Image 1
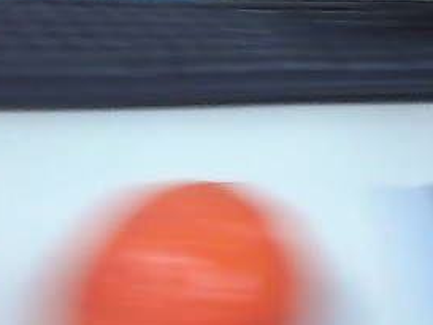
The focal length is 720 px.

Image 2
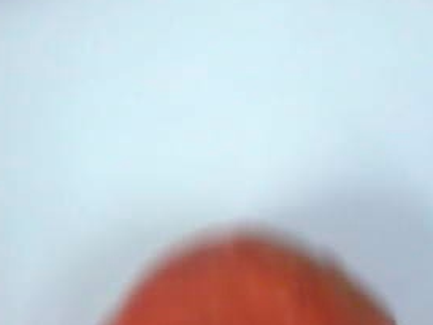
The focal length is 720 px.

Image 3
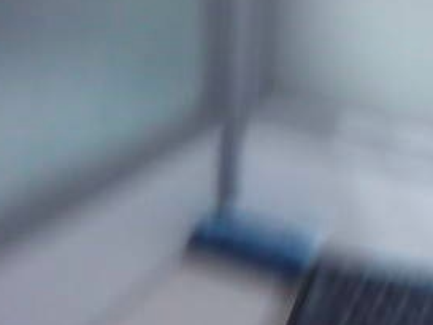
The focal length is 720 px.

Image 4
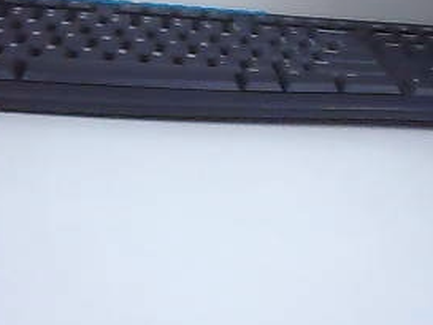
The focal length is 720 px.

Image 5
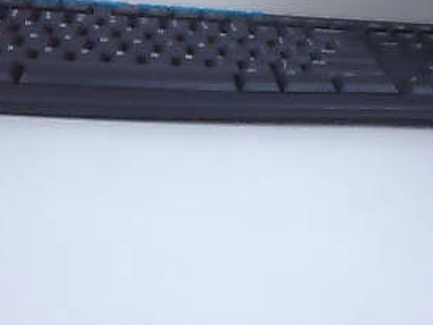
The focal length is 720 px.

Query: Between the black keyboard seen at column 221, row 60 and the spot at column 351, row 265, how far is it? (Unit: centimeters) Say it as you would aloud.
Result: Sixteen centimetres.
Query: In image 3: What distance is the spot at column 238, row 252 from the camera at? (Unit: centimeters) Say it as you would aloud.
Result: Seventy-six centimetres.
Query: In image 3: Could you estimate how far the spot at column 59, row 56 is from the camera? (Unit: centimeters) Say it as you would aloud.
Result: Fifty-four centimetres.
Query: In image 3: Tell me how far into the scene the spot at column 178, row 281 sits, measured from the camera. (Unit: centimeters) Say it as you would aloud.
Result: Seventy-five centimetres.
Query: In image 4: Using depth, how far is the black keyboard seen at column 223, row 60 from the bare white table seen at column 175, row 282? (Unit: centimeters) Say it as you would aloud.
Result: Seventeen centimetres.
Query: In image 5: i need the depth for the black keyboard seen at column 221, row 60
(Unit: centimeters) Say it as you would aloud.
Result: Forty-one centimetres.
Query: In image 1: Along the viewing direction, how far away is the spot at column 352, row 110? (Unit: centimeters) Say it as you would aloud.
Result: Forty-one centimetres.
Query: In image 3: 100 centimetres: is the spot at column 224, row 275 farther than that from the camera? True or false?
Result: False.
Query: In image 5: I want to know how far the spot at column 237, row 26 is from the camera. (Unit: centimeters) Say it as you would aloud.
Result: Forty-seven centimetres.
